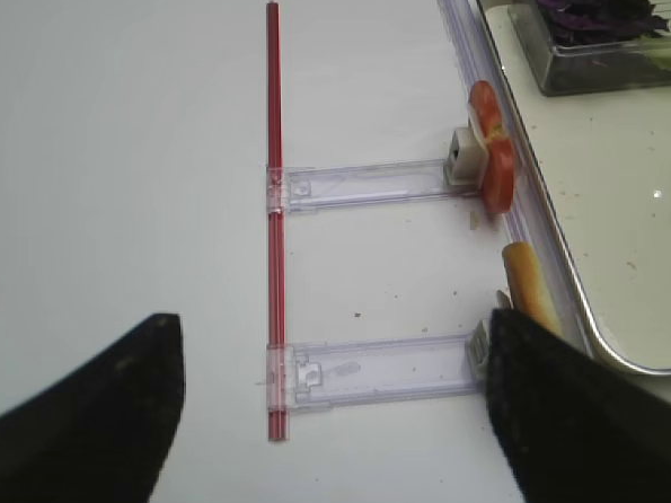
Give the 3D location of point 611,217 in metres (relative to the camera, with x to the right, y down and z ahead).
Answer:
(0.189, -0.024, 0.381)

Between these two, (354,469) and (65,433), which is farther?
(354,469)

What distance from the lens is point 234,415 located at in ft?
1.072

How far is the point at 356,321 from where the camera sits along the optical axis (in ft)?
1.158

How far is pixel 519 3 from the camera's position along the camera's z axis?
18.78 inches

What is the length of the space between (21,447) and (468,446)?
28.1cm

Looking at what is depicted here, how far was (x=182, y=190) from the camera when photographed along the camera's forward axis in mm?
411

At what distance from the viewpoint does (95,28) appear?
0.511 metres

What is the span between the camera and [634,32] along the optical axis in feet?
1.468

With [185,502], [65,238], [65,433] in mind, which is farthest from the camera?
[65,238]

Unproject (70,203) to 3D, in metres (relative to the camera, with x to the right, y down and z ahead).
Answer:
(-0.196, -0.036, 0.408)

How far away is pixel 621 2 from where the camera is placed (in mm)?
451

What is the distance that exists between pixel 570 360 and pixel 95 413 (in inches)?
2.94

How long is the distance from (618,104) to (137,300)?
1.273 feet

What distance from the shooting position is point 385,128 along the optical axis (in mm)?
434

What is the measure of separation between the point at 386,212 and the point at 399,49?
174 mm

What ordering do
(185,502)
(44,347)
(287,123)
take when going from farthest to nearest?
1. (287,123)
2. (44,347)
3. (185,502)

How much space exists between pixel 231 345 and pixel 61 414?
27.4 cm

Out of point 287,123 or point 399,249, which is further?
point 287,123

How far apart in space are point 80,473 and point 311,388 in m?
0.261

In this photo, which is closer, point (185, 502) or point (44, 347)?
point (185, 502)

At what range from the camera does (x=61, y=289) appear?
373mm

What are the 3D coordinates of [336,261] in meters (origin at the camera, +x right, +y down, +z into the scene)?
(0.001, 0.006, 0.375)
